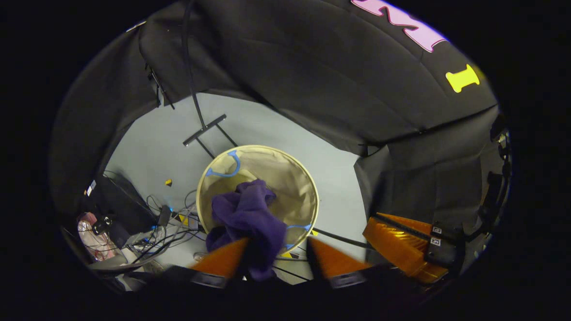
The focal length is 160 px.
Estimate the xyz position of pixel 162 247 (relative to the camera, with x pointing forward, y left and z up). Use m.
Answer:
(0.499, 0.649, -0.512)

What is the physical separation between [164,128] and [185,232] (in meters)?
0.755

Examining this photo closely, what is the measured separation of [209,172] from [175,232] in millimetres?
537

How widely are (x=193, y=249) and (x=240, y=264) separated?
78.3cm

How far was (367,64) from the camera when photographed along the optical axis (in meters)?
0.428

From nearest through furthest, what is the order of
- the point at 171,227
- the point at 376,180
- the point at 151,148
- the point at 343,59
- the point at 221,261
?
the point at 221,261 → the point at 343,59 → the point at 171,227 → the point at 151,148 → the point at 376,180

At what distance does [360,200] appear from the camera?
1.044 meters

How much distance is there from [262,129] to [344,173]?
0.660 metres

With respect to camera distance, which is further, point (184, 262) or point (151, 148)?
point (151, 148)

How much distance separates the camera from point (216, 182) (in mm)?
433

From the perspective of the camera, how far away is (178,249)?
1.762 feet

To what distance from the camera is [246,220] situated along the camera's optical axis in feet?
0.458

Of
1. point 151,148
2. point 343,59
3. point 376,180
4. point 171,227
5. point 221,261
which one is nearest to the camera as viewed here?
point 221,261

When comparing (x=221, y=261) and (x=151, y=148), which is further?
(x=151, y=148)

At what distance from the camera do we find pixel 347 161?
42.92 inches

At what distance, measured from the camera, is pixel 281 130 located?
995 millimetres

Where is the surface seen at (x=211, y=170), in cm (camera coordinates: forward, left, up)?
(39.9, 20.6, -3.0)

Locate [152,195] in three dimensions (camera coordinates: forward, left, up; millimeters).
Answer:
(625, 761, -213)

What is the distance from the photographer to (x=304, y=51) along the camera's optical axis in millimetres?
471

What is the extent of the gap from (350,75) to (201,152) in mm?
880

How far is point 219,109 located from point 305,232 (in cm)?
95.1

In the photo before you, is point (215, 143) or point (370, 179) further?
point (370, 179)

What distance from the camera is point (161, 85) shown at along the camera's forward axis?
666 mm
